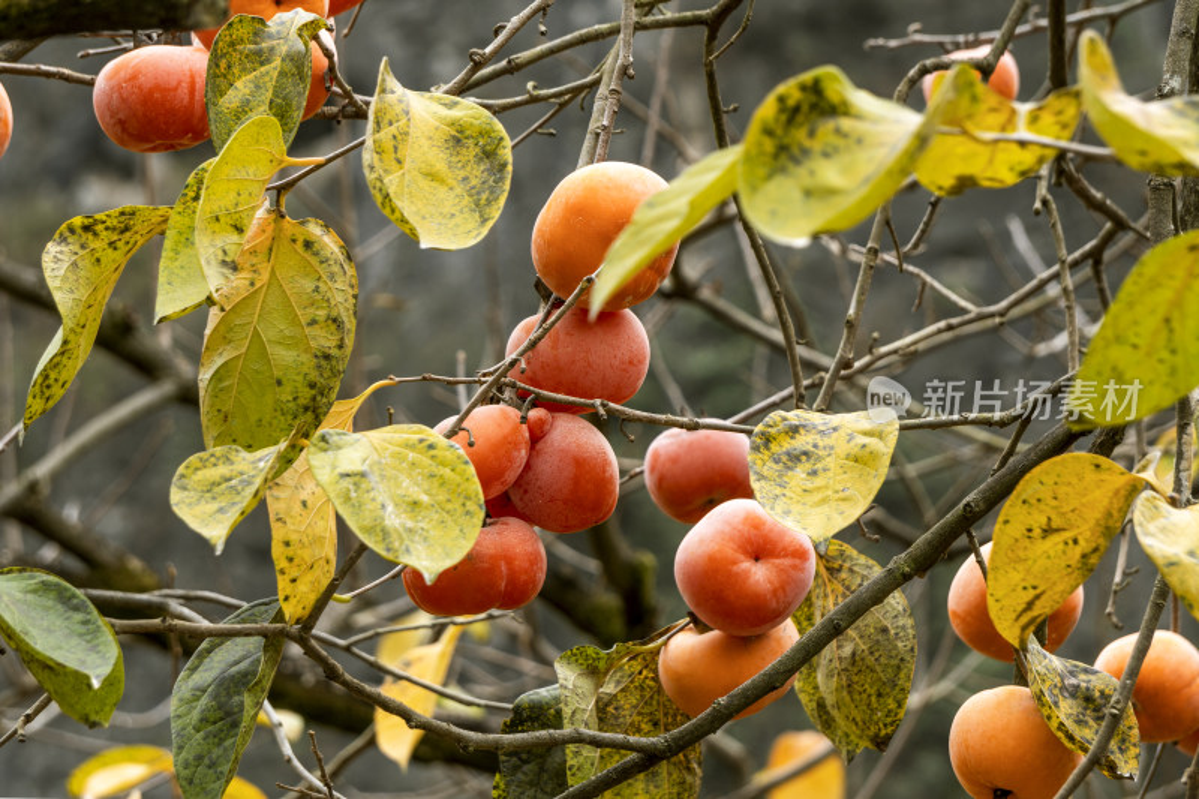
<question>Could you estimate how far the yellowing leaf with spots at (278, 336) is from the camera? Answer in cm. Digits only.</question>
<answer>73.8</answer>
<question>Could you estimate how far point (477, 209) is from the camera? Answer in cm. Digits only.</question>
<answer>69.4</answer>
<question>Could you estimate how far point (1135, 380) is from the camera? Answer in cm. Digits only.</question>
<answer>57.9</answer>
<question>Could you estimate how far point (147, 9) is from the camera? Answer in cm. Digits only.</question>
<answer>59.4</answer>
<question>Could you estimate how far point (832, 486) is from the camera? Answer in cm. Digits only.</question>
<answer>70.0</answer>
